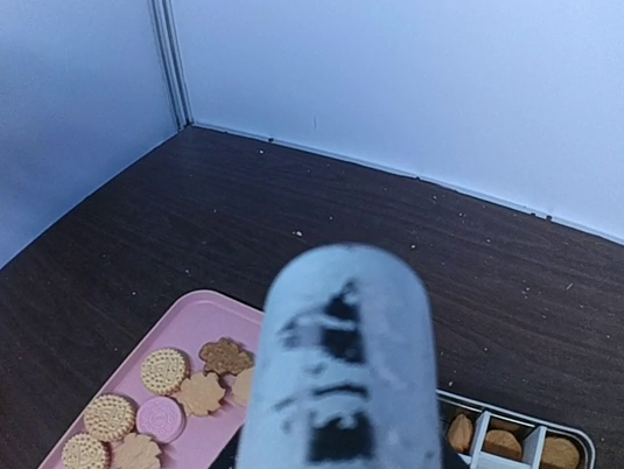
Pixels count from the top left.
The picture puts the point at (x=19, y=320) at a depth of 39.2 centimeters.
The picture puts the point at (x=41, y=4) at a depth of 43.0 centimeters.
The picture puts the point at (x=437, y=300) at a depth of 39.4 centimeters.
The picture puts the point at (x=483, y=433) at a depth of 23.8 centimeters.
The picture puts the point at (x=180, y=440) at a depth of 29.2 centimeters.
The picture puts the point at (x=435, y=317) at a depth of 37.8 centimeters.
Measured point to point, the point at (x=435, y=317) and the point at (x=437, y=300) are 2.3 centimeters apart.
